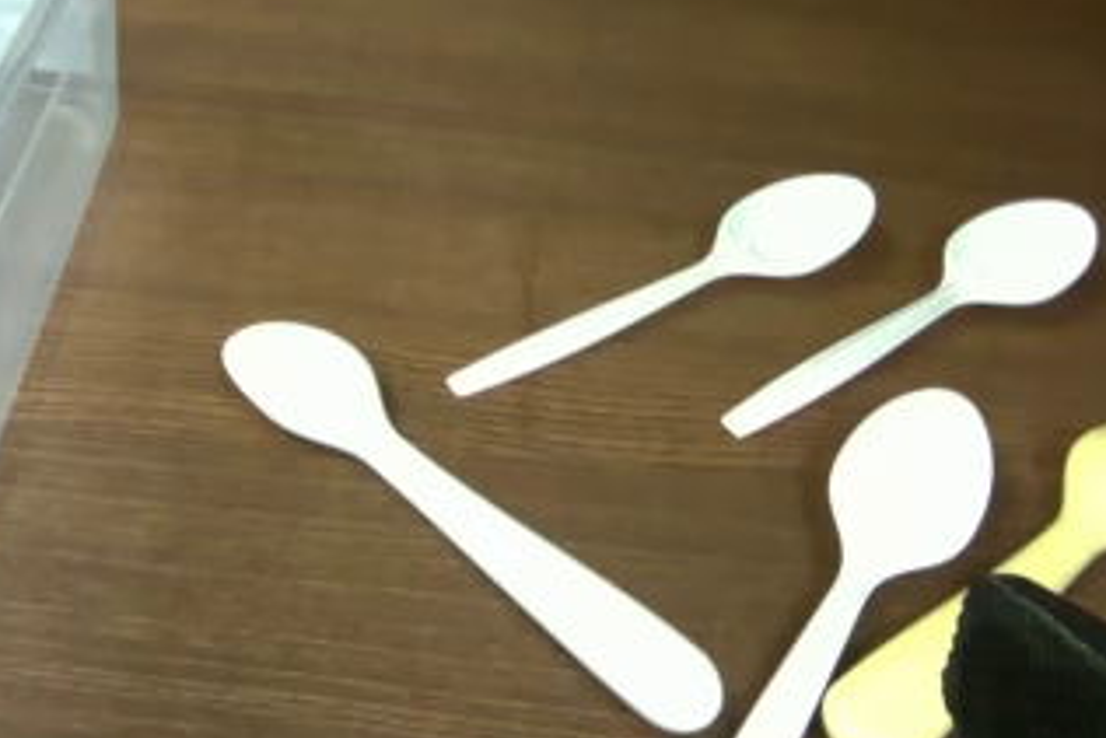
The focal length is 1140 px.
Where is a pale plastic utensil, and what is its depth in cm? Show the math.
Pixel: (306, 379)
Endpoints: (249, 327), (704, 726)
Apparent size = √((704 − 249)² + (726 − 327)²) = 605 px
Actual size ≈ 15.5 cm
Distance from the camera = focal length × actual size ÷ apparent size = 1140 × 15.5 ÷ 605 = 29.2 cm
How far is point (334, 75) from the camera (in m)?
0.437
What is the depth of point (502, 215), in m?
0.380
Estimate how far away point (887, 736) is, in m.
0.246
